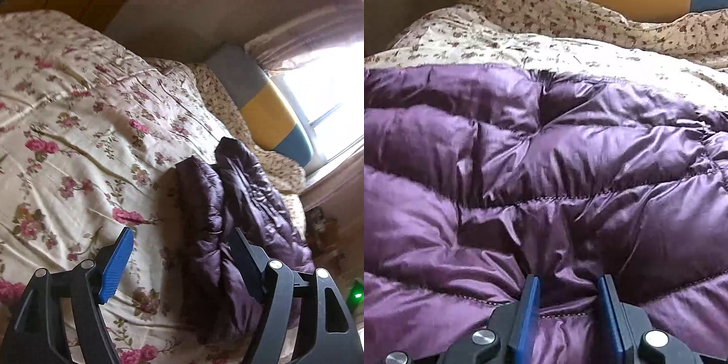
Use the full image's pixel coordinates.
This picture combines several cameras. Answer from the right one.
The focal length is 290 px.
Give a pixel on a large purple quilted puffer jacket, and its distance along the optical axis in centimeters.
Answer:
[547, 192], 14.7 centimeters

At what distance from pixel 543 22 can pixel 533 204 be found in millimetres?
916

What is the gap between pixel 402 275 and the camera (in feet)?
0.375

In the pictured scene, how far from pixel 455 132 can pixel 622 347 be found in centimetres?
14.3

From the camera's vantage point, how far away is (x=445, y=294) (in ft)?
0.378

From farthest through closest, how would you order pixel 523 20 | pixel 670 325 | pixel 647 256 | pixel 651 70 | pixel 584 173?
pixel 523 20 > pixel 651 70 > pixel 584 173 > pixel 647 256 > pixel 670 325

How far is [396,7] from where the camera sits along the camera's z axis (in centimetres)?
122.8

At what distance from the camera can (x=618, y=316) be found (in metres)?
0.082

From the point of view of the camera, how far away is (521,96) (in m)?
0.194

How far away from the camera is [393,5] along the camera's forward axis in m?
1.220

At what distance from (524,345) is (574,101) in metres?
0.165

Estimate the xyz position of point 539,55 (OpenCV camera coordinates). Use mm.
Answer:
(-13, -192, 405)

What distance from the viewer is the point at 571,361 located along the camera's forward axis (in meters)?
0.101

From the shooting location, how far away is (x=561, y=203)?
14.3cm

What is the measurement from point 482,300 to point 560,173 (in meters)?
0.074

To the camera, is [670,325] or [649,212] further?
[649,212]

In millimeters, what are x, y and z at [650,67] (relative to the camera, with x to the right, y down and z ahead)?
(155, -180, 397)

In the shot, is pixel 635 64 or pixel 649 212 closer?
pixel 649 212
